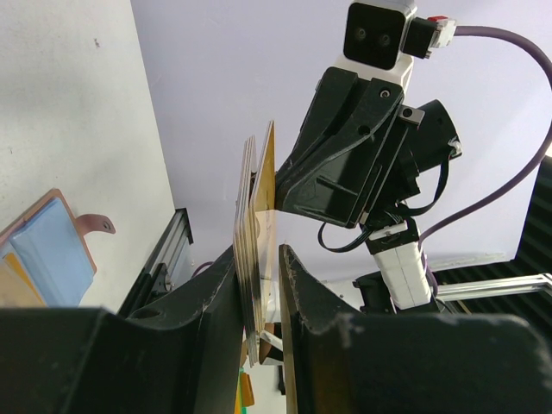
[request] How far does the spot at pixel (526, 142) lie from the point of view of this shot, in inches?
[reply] 32.4 inches
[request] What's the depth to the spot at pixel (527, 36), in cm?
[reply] 70.4 centimeters
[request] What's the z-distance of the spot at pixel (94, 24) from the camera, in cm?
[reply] 43.5 centimeters
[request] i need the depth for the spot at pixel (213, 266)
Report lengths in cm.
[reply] 11.0 centimeters
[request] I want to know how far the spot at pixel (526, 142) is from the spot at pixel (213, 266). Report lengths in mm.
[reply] 976 millimeters
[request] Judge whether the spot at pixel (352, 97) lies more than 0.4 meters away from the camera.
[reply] Nope
